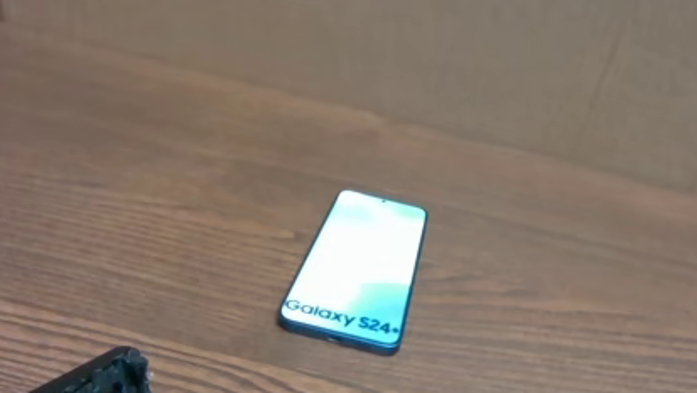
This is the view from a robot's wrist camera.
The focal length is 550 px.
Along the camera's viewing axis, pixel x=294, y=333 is 326 mm out.
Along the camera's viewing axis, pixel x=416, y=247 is 395 mm out.
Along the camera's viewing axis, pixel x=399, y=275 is 368 mm out.
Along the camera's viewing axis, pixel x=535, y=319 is 362 mm out.
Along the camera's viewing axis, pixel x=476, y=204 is 479 mm out.
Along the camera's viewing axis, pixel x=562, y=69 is 548 mm out.
